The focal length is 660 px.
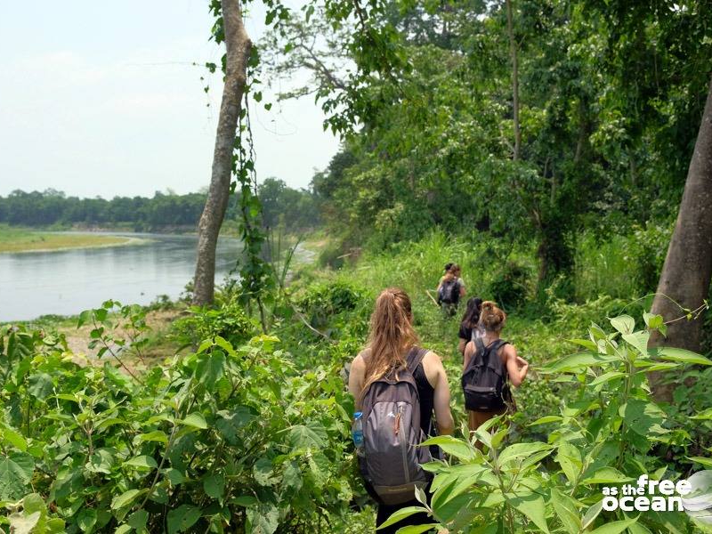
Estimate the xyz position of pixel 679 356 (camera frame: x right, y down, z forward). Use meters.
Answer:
(0.73, 0.20, 1.52)

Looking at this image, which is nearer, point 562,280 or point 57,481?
point 57,481

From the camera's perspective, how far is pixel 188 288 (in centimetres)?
888

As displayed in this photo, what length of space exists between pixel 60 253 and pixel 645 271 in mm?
66998

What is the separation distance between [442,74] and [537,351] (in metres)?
12.4

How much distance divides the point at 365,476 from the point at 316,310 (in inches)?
321

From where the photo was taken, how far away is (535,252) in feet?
35.9

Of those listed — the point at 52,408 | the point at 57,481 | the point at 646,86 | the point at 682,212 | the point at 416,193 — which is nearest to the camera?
the point at 57,481

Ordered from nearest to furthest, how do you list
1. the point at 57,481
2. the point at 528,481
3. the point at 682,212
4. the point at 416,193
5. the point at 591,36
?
the point at 528,481 → the point at 57,481 → the point at 682,212 → the point at 591,36 → the point at 416,193

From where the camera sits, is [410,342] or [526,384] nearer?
[410,342]

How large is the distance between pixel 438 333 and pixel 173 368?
629 centimetres

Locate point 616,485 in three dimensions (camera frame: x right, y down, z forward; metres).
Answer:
(0.62, 0.52, 1.59)

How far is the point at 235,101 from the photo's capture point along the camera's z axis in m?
5.35

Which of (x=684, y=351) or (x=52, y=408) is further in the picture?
(x=52, y=408)

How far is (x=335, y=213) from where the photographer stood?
29504mm

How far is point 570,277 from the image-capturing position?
1044 cm

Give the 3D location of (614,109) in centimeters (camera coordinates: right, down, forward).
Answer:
(319, -195, 823)

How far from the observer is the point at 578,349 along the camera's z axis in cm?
641

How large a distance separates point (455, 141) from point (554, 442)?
8917 millimetres

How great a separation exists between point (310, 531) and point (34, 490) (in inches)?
44.6

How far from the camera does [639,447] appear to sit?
5.09 ft

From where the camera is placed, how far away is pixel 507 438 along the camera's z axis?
406 centimetres

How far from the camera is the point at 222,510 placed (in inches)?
87.1
